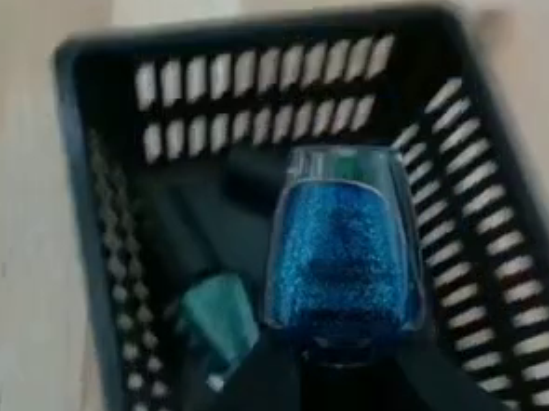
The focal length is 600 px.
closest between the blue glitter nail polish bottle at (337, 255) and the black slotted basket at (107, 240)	the blue glitter nail polish bottle
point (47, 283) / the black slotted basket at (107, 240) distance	2.1 inches
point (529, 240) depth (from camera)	5.8 inches
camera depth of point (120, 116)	6.4 inches
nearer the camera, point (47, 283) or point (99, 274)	point (99, 274)
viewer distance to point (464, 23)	6.4 inches
